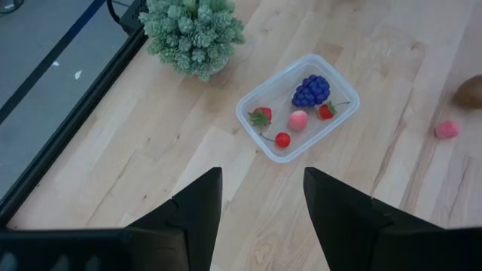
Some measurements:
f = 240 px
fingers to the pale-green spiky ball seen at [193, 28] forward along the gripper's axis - 274 mm
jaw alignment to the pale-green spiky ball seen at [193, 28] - 81 mm to the left, 83 mm up
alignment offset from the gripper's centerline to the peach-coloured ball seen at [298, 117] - 79 mm to the right, 49 mm down
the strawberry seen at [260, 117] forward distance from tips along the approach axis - 289 mm
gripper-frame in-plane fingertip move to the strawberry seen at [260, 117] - 17 mm to the right, 49 mm down
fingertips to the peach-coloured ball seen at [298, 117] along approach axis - 286 mm
